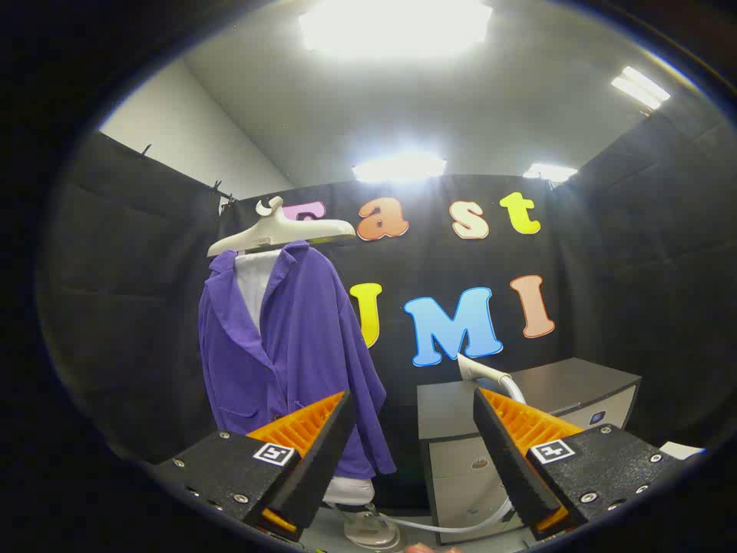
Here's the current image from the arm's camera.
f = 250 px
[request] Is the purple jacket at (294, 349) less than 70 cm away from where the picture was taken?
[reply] yes
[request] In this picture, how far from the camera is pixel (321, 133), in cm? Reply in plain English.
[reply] From the look of it, pixel (321, 133) is 256.4 cm from the camera.
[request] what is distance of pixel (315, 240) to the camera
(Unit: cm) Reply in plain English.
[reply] The scene depth at pixel (315, 240) is 49.7 cm.
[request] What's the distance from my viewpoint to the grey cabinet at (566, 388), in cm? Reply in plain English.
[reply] The photo places the grey cabinet at (566, 388) at a depth of 39.2 cm.
